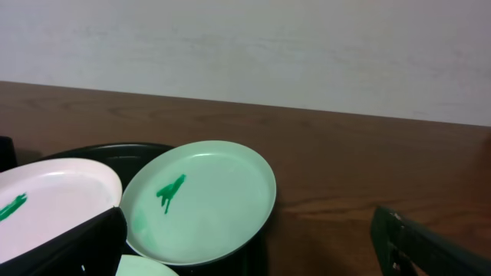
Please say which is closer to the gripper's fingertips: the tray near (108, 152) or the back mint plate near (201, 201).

back mint plate

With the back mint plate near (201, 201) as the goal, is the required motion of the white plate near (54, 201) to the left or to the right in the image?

right

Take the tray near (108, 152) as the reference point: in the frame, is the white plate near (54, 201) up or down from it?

down

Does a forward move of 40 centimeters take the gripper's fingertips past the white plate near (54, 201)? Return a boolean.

True

